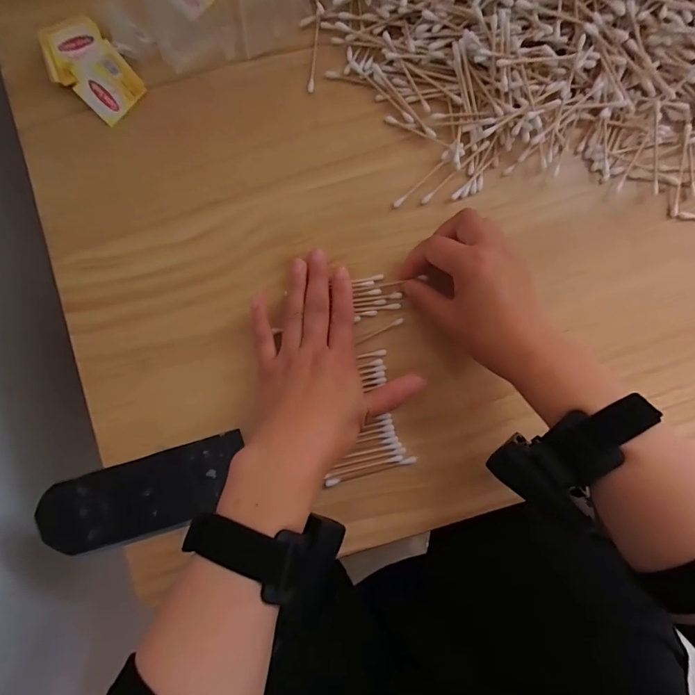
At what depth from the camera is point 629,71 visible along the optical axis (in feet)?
1.11

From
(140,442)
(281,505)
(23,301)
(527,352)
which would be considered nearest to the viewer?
(281,505)

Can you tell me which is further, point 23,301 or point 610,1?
point 23,301

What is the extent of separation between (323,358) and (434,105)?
229 mm

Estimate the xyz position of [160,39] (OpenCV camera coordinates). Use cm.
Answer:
(-15.0, -24.7, 34.7)

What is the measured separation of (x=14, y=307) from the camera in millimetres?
466

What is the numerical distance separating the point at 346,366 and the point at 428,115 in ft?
0.71

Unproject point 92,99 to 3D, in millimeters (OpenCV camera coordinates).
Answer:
(-209, -203, 354)

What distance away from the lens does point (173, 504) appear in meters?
0.34

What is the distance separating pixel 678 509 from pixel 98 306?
1.330ft

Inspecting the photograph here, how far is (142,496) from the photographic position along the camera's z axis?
338mm

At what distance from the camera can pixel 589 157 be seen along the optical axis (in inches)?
13.79

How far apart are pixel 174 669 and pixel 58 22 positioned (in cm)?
47.2

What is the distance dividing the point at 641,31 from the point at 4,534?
0.69 meters

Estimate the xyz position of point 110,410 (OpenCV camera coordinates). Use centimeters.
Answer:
(-18.7, 5.0, 34.1)

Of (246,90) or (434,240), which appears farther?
(246,90)

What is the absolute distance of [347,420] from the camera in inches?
11.12

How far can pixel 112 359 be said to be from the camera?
1.127 feet

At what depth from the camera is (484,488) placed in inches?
13.12

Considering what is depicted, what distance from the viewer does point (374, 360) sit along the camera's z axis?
0.34m

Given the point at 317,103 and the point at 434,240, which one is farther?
the point at 317,103

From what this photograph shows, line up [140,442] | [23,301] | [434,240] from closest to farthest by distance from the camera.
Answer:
[434,240] → [140,442] → [23,301]

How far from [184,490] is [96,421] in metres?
0.09
